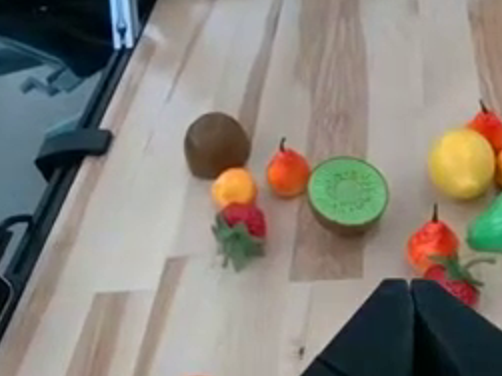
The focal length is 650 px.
### If the camera pans right, does the halved green kiwi seen at <345, 183> leave the frame later or earlier than whatever is at the centre right now?
later

### To spot the halved green kiwi seen at <345, 183> near the end of an edge-to-edge sweep of the photo, should the sweep begin at the left or right edge?
left

